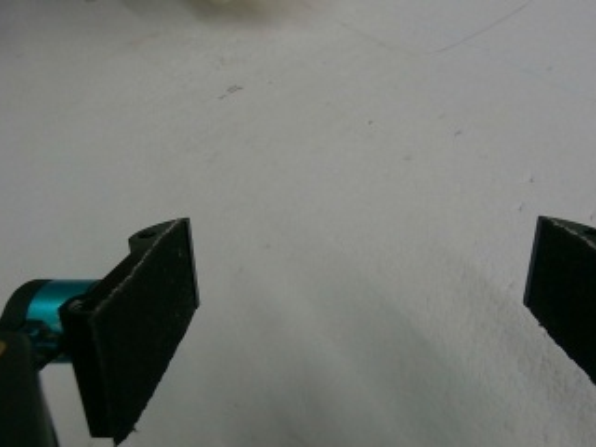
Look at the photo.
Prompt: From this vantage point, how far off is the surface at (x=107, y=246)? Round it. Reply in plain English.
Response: Seen from the camera, the surface at (x=107, y=246) lies at a depth of 17 centimetres.

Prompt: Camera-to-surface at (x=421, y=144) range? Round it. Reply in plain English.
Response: The camera is separated from the surface at (x=421, y=144) by 20 centimetres.

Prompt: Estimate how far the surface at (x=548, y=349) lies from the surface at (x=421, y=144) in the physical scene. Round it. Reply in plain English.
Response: From the surface at (x=421, y=144) to the surface at (x=548, y=349) it is 11 centimetres.

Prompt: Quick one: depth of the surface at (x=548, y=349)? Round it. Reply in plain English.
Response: As far as I can tell, the surface at (x=548, y=349) is 13 centimetres from the camera.

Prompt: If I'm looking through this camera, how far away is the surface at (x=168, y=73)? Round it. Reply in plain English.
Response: The camera sees the surface at (x=168, y=73) at a depth of 25 centimetres.

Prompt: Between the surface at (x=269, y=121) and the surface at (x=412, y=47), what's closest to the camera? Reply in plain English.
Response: Between the surface at (x=269, y=121) and the surface at (x=412, y=47), the lens is nearest to the surface at (x=269, y=121).

